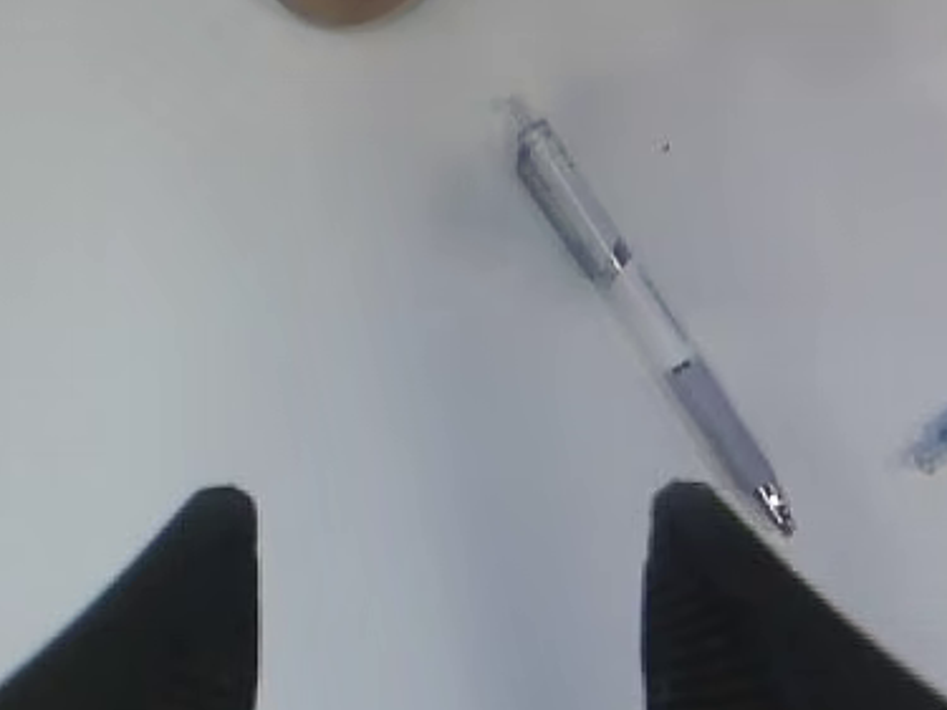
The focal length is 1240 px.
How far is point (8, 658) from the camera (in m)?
0.326
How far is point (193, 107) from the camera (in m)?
0.370
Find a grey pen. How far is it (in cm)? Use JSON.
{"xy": [549, 175], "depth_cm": 36.5}
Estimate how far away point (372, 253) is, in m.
0.363
